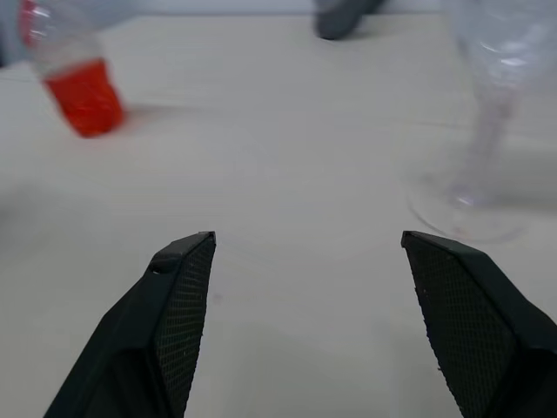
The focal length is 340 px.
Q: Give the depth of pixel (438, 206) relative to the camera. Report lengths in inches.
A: About 8.8 in
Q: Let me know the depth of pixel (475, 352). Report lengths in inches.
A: About 2.7 in
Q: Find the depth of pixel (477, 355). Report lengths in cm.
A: About 6.7 cm
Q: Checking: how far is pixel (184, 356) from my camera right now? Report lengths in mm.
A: About 73 mm
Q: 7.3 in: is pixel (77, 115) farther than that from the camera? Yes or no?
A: Yes
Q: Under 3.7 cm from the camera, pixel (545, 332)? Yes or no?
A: No
